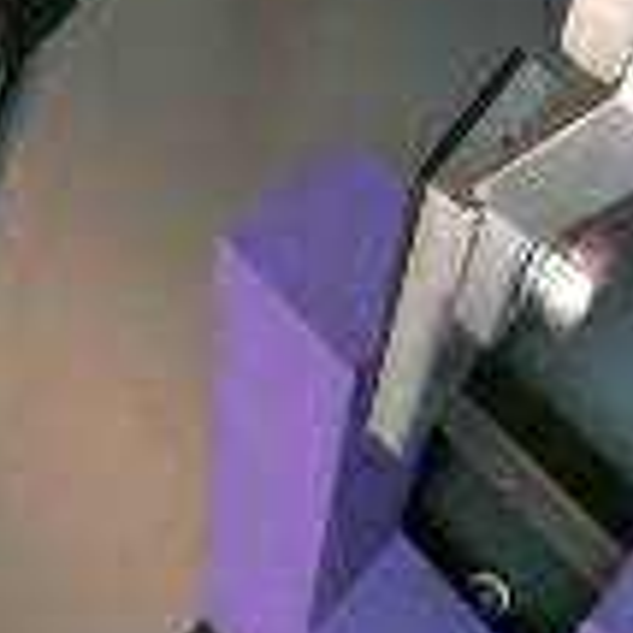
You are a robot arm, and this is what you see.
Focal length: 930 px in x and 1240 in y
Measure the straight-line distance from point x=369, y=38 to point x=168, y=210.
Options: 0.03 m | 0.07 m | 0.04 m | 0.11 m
0.07 m
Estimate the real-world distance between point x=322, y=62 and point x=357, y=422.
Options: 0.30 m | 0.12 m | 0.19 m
0.12 m
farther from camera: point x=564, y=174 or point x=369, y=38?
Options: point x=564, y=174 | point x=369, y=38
point x=369, y=38
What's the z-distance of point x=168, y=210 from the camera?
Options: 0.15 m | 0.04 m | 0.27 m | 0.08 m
0.27 m
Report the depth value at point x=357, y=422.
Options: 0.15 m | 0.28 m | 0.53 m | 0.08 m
0.15 m
